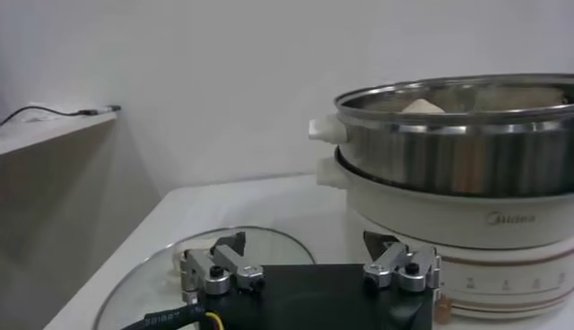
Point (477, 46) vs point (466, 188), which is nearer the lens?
Point (466, 188).
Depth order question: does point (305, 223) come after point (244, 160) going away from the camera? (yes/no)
No.
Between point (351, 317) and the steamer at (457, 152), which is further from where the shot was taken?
The steamer at (457, 152).
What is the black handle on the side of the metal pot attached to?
The handle is white, not black.
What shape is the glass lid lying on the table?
The glass lid is round.
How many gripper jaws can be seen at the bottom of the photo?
There are two gripper jaws.
